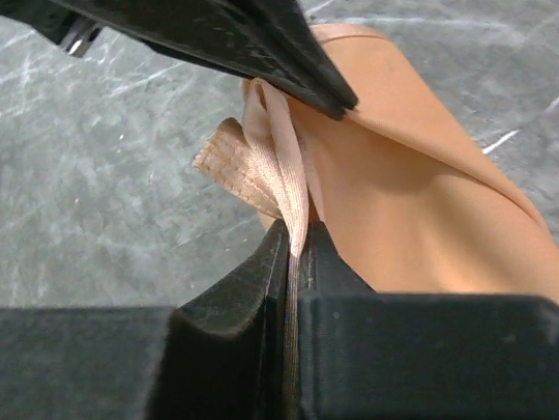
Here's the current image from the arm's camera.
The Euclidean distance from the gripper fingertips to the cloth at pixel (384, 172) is 1.5 inches.
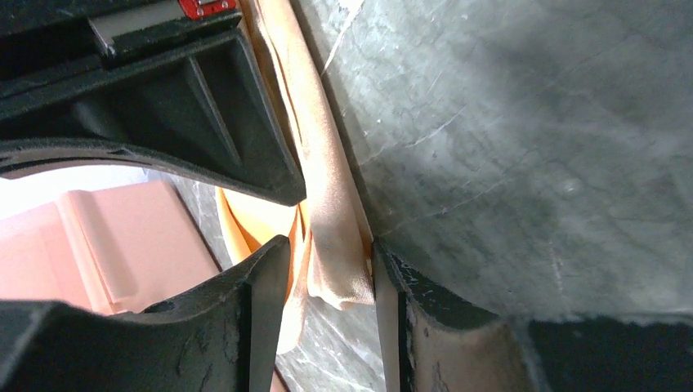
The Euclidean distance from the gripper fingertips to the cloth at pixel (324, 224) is 0.5 inches.
